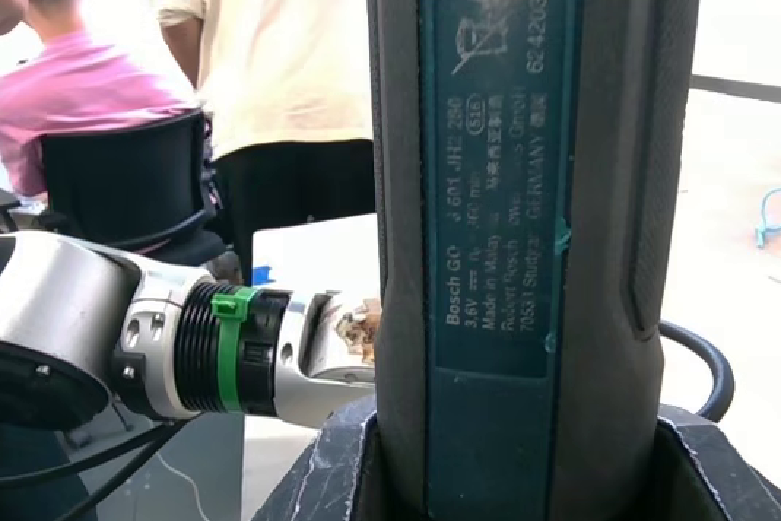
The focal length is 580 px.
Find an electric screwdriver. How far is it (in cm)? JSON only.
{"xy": [530, 114], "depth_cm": 5.5}
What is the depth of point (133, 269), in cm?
23.8
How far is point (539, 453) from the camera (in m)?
0.064
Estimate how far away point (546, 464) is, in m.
0.065
